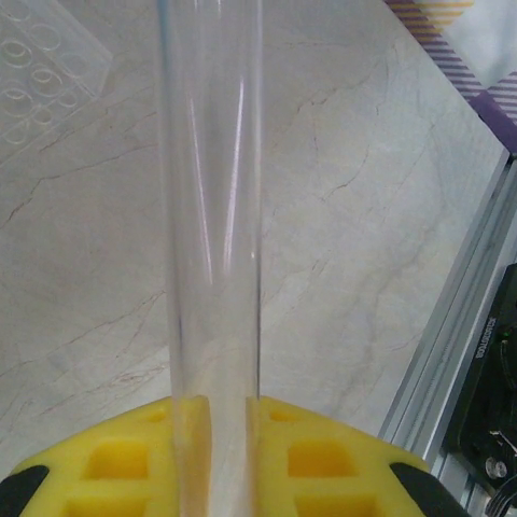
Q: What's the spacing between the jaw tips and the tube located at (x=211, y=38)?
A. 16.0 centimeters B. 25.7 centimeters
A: B. 25.7 centimeters
